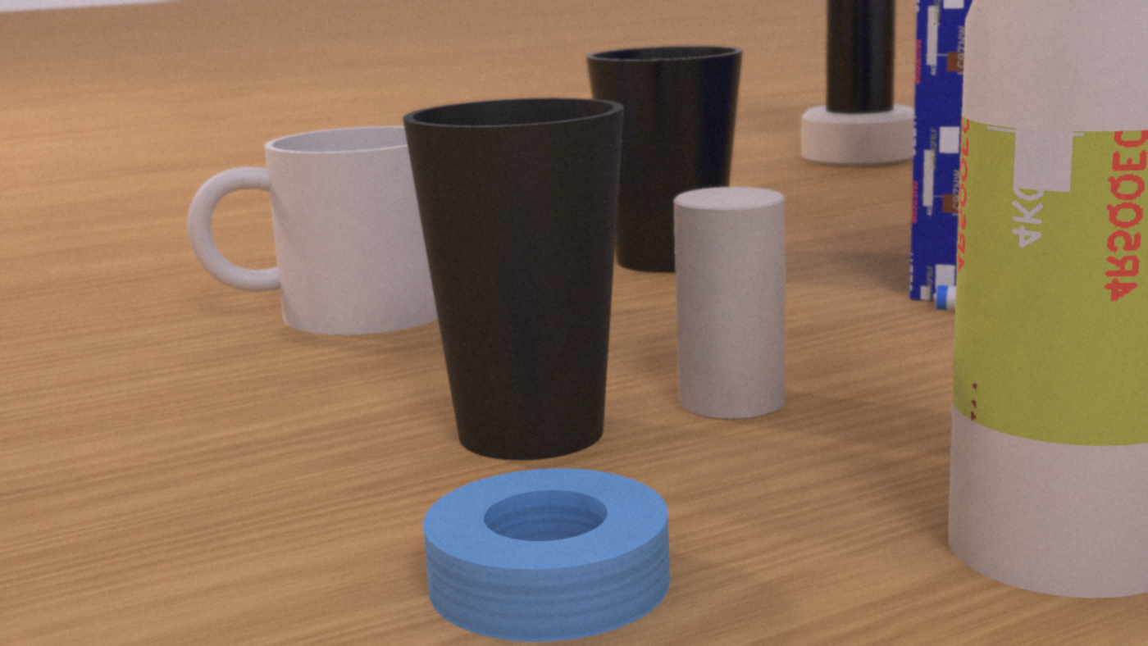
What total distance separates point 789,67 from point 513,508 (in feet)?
4.32

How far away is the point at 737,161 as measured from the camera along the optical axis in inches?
38.80

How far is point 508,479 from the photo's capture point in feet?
1.24

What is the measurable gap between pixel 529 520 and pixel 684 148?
12.55 inches

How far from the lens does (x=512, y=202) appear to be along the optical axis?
41.0 cm

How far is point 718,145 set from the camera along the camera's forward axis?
2.165ft

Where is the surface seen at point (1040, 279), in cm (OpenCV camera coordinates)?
(10.9, -1.0, 32.1)

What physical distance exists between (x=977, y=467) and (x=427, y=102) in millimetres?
1136

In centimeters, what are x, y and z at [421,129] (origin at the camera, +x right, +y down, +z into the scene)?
(-4.6, -5.8, 41.5)

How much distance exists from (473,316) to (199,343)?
208mm

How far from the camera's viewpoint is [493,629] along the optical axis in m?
0.33

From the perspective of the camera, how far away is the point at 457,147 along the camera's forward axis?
40.8 cm

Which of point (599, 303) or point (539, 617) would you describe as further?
point (599, 303)

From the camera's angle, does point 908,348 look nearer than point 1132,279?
No

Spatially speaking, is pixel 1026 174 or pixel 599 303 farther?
pixel 599 303

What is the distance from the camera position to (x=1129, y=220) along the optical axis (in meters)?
0.31

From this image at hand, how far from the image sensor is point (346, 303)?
58.9 centimetres
